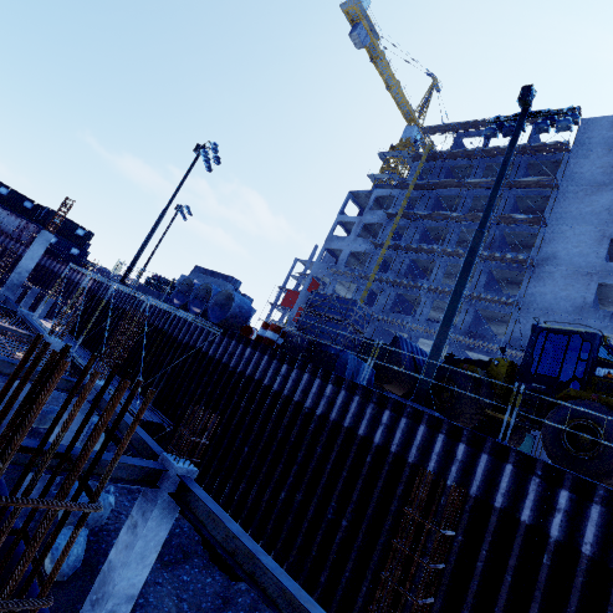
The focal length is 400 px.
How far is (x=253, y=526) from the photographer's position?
1176cm

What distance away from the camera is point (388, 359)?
16141 millimetres

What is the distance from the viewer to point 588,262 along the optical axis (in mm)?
31764

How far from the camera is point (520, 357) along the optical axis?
3175 centimetres

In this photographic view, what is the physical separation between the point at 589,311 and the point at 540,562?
1119 inches

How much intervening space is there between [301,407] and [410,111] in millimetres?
65194

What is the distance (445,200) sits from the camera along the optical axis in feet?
145

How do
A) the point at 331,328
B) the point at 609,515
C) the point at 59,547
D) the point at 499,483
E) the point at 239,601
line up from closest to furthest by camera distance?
the point at 609,515, the point at 499,483, the point at 59,547, the point at 239,601, the point at 331,328

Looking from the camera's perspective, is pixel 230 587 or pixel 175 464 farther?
pixel 230 587

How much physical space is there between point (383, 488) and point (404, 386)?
5.99m

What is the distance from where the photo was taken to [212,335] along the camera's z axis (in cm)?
1650

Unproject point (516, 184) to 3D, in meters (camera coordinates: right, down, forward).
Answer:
(19.76, -11.57, 37.15)

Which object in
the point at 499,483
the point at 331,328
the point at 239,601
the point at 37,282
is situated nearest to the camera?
the point at 499,483

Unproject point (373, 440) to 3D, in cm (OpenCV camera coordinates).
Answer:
(173, 346, 1075)

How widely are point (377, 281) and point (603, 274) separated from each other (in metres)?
19.3

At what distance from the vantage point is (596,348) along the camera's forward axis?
11628 mm

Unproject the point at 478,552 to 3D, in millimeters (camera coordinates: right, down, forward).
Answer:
(3450, 4930, 8578)

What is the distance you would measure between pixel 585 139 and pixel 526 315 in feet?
58.8

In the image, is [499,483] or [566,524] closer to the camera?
[566,524]

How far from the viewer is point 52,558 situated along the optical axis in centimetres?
964

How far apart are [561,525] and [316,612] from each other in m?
5.16

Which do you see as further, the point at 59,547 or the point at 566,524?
the point at 59,547

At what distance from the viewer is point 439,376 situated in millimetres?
13999
